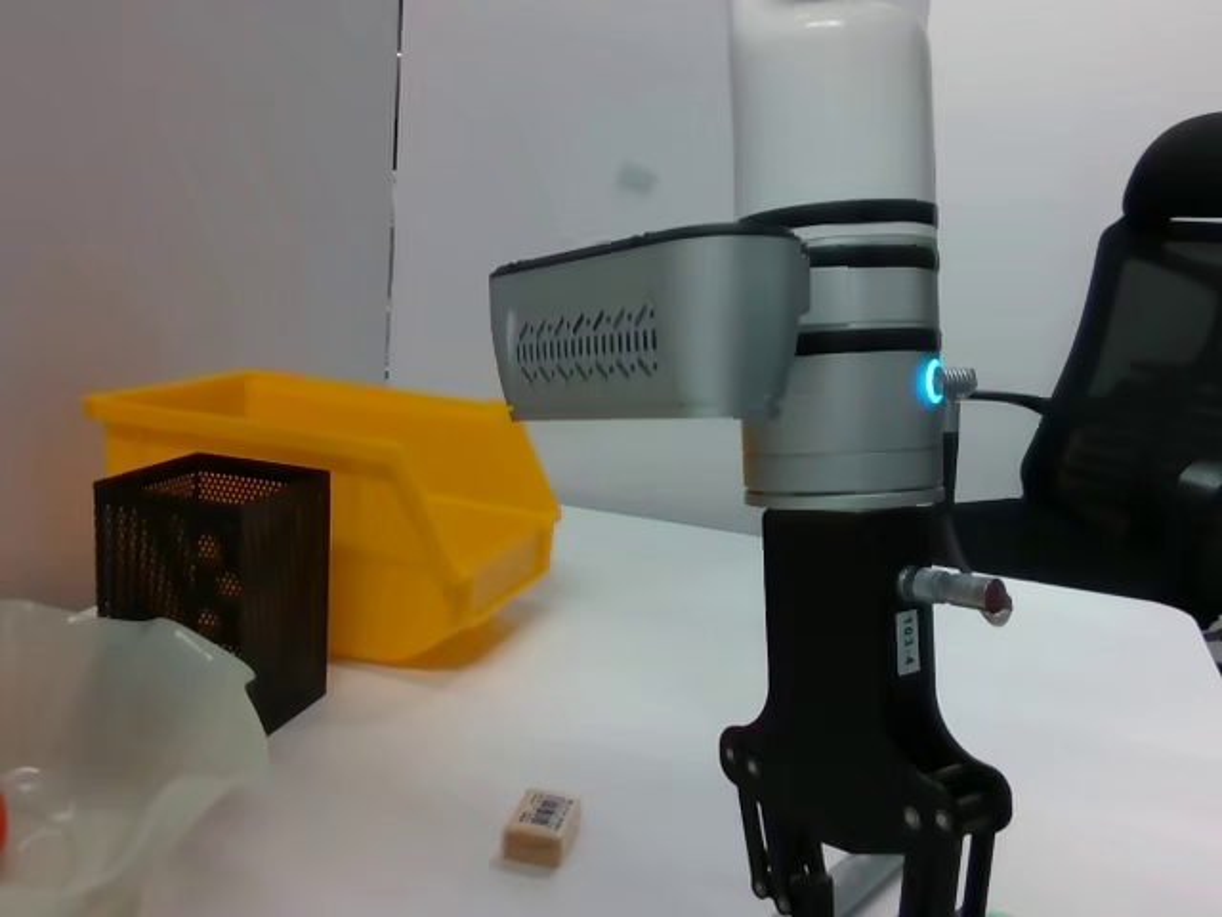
1. Measure how far the yellow bin at (x=413, y=507) and the eraser at (x=543, y=824) are from each other. I need it in meters.
0.179 meters
2. How wide do my fingers need to spread to hold the eraser? I need it in meters.
0.024 meters
3. Compute the depth of the eraser in camera coordinates. I need it in meters.
0.427 meters
4. what is distance of the yellow bin to the camera
I need it in meters.
0.550 meters
